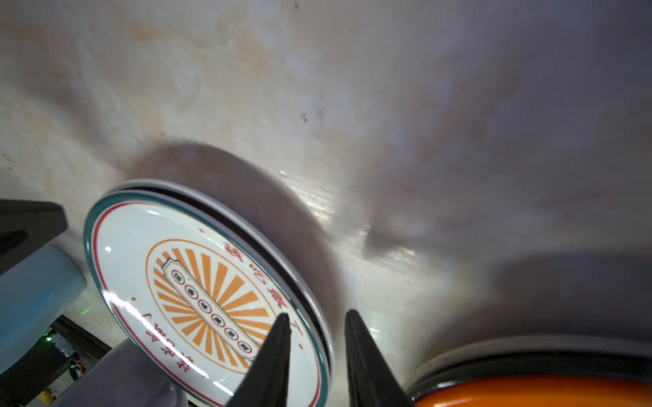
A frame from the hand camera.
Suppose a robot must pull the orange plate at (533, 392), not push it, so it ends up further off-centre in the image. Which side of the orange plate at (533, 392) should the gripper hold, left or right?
right
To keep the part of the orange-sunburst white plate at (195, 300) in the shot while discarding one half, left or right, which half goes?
right
